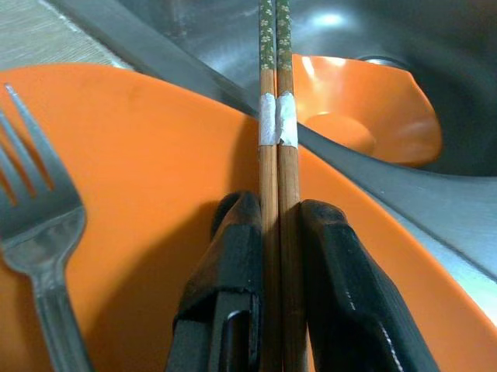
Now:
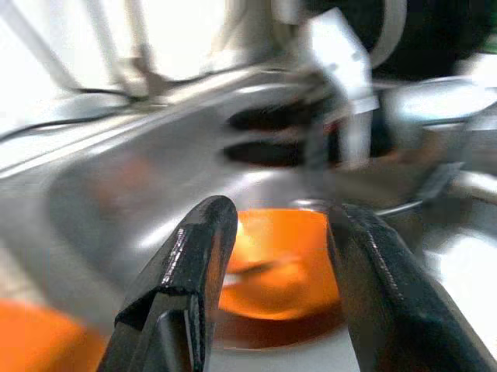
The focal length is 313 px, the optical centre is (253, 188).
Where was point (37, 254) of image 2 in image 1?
[124, 40]
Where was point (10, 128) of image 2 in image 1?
out of view
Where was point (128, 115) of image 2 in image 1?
out of view
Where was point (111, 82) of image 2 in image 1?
out of view
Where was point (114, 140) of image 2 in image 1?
out of view
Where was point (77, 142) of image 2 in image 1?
out of view
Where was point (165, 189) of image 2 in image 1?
[226, 13]
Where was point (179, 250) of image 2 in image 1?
on the gripper
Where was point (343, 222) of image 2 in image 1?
on the gripper
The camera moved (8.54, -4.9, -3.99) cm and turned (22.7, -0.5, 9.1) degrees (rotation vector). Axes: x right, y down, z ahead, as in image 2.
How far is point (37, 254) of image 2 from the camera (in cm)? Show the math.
In image 1: (124, 40)
Lens distortion: small
With the camera's turn undone = (124, 40) rotated by (-22.7, 0.5, -9.1) degrees = (127, 193)
Shift in x = 127 - 37 = 90 px
Pixels from centre = 127 - 253 = -126 px
Depth = (focal length · move right - pixels from centre · move ahead) / shift = (313 · 8.54 - (-126) · (-3.99)) / 90 = (2673.02 - 502.74) / 90 = 2170.28 / 90 = 24.1 cm
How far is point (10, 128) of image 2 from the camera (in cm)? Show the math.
In image 1: out of view, so can't triangulate
Depth by eye ≈ 39.6 cm
